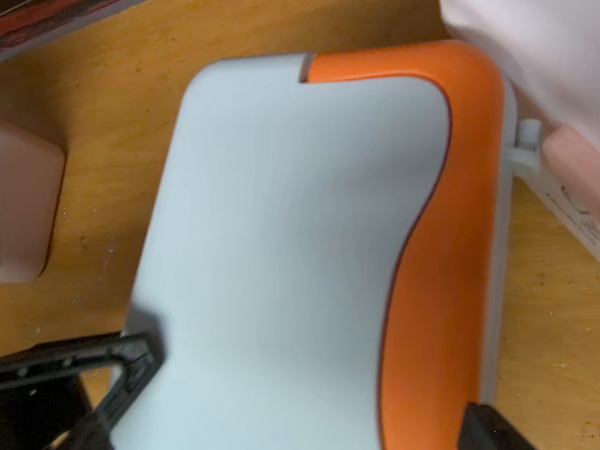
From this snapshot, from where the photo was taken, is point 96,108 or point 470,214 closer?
point 470,214

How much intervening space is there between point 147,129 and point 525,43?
0.39m

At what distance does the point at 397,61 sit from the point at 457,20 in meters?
0.03

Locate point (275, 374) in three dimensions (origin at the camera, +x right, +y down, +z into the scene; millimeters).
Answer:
(-9, 50, 164)

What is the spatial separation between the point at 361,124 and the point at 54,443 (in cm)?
17.2

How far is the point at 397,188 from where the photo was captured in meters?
0.16

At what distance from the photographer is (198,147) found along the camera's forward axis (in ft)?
0.66

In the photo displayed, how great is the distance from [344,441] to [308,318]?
0.04 metres

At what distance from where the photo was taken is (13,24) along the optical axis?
588 mm

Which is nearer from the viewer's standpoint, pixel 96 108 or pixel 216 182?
pixel 216 182

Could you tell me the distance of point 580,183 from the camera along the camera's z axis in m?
0.14

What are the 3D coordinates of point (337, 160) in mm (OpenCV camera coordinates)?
(15, -24, 170)

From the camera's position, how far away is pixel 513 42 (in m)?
0.15

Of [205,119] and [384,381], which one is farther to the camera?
[205,119]

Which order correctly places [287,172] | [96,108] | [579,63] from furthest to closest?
[96,108] > [287,172] > [579,63]

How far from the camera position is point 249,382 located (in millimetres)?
168

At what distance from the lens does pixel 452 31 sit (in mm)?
167

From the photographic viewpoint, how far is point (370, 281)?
15.6 cm

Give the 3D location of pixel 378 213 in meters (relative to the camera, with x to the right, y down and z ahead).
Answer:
(0.028, -0.005, 0.159)

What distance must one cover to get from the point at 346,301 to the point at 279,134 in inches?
2.78

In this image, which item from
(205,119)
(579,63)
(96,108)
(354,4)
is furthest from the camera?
(96,108)

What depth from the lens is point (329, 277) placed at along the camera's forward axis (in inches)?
6.39

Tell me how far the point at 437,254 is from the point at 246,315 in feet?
0.24
